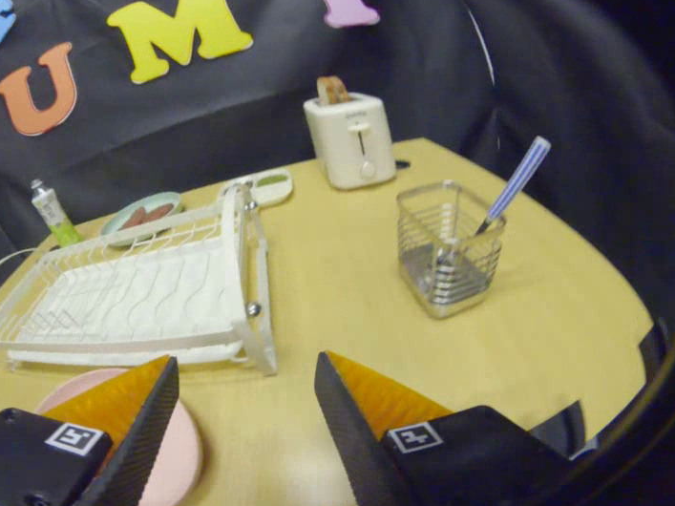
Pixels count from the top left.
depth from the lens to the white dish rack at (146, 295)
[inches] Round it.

14

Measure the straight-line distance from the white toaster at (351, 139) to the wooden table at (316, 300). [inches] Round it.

12

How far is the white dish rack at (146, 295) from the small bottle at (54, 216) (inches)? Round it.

15

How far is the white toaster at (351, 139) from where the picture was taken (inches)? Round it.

19

